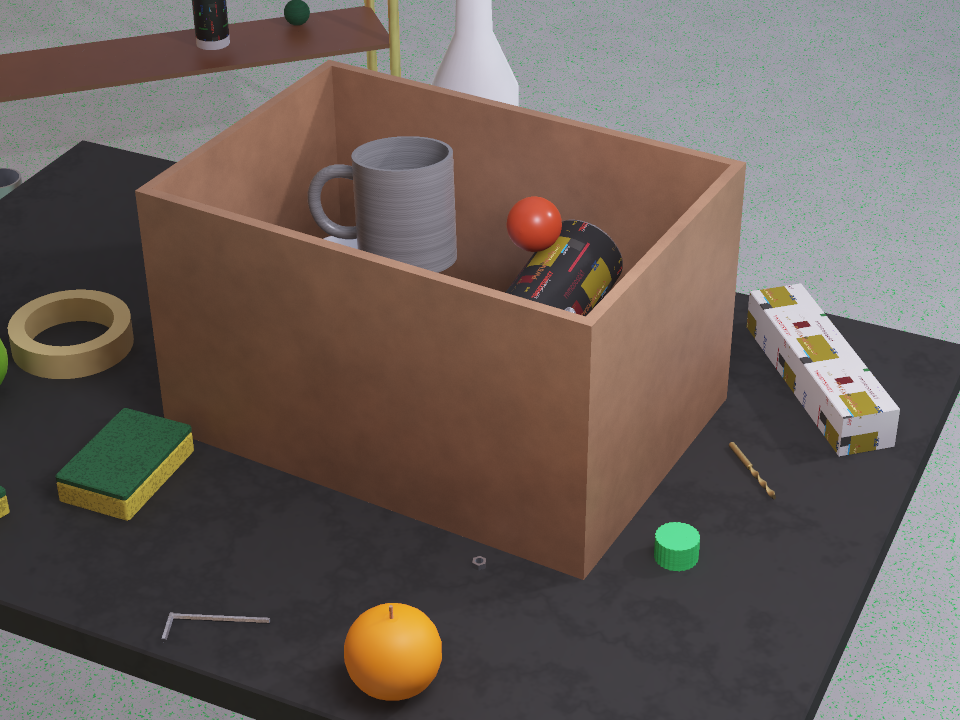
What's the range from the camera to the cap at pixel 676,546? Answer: 1.33 m
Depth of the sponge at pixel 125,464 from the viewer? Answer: 1.41 m
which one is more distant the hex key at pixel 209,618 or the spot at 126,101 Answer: the spot at 126,101
